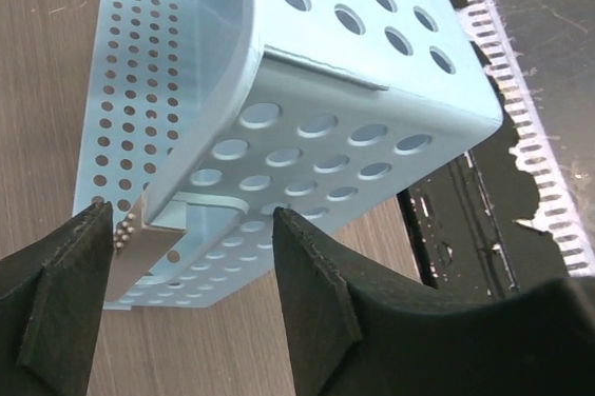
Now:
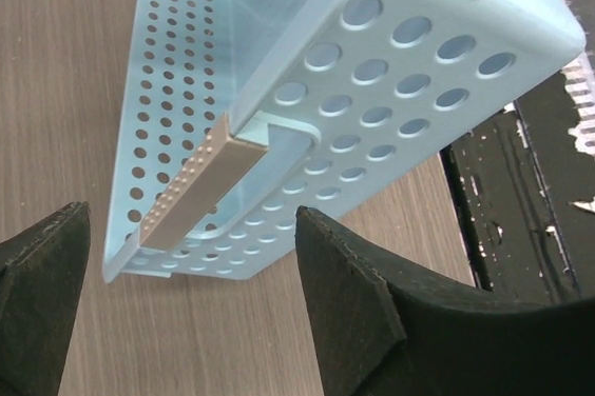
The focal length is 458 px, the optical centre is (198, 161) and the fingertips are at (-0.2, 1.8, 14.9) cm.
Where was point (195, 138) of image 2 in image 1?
[157, 160]
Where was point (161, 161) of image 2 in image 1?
[122, 188]
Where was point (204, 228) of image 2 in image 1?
[149, 278]
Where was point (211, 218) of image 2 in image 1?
[152, 274]
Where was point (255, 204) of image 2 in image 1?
[199, 255]
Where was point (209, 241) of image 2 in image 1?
[159, 284]
